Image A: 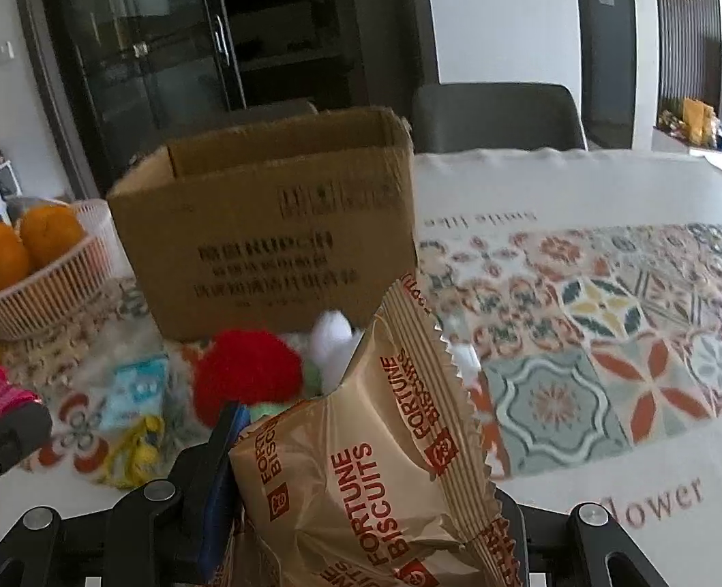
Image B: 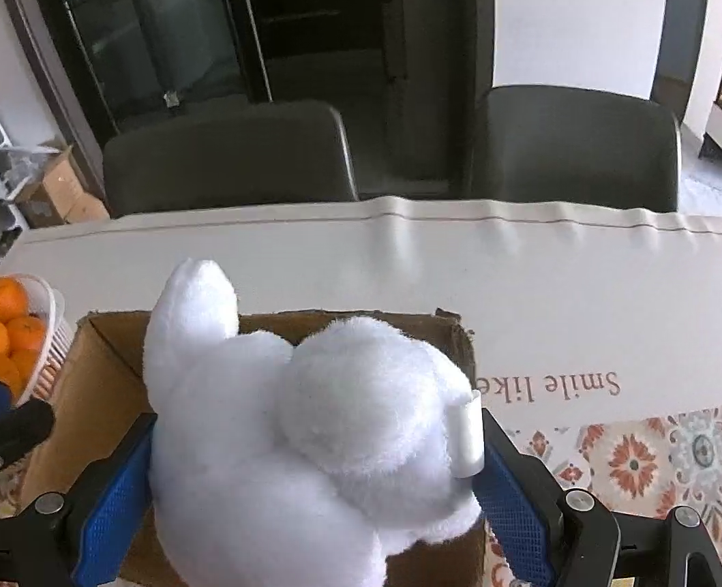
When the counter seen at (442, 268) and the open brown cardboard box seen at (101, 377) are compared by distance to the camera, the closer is the open brown cardboard box.
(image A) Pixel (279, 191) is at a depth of 27.6 centimeters.
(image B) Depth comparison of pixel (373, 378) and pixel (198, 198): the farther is pixel (198, 198).
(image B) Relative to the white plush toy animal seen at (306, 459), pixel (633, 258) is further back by 34.8 centimeters.
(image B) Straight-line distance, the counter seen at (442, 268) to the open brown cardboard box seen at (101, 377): 33.9 centimeters.
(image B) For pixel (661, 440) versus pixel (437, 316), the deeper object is pixel (661, 440).
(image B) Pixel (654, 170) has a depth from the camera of 52.3 centimeters.
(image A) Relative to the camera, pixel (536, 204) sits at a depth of 51.8 centimeters.
